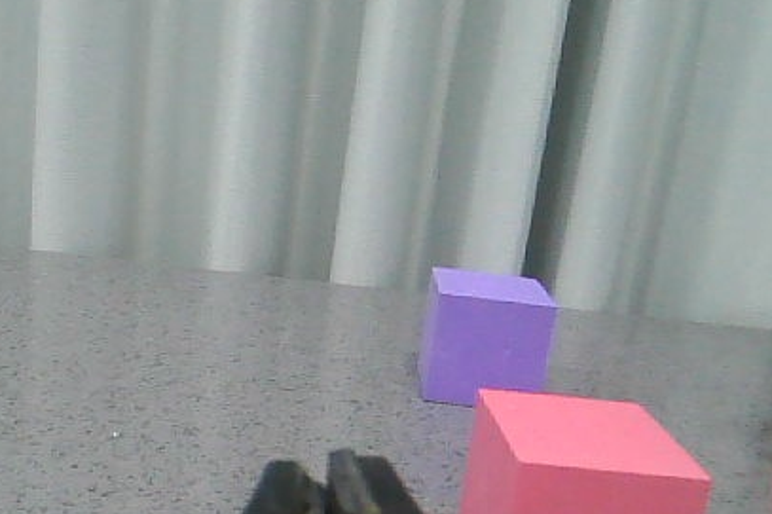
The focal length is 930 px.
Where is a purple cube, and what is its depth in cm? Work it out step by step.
Location: (486, 336)
Opposite edges: (423, 331), (549, 349)
Apparent size = √((549 - 423)² + (349 - 331)²) = 127 px
Actual size ≈ 6.5 cm
Distance = focal length · actual size / apparent size = 930 · 6.5 / 127 = 47.6 cm
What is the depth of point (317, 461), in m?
0.405
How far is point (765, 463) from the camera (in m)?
0.461
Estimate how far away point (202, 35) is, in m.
0.695
